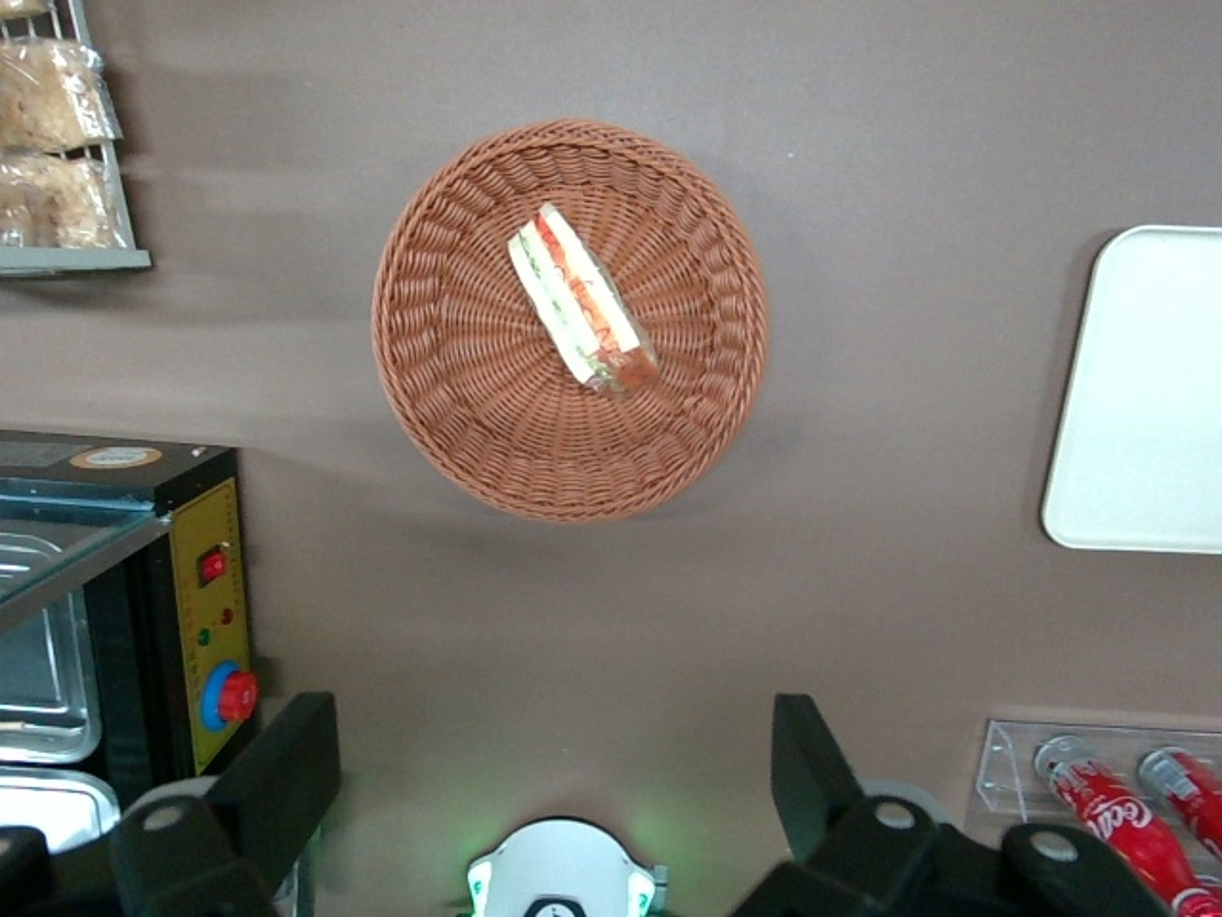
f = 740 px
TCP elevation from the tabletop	46.6 centimeters.
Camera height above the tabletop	60.7 centimeters.
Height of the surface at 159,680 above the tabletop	13.1 centimeters.
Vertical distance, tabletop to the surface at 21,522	13.5 centimeters.
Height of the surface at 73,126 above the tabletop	4.5 centimeters.
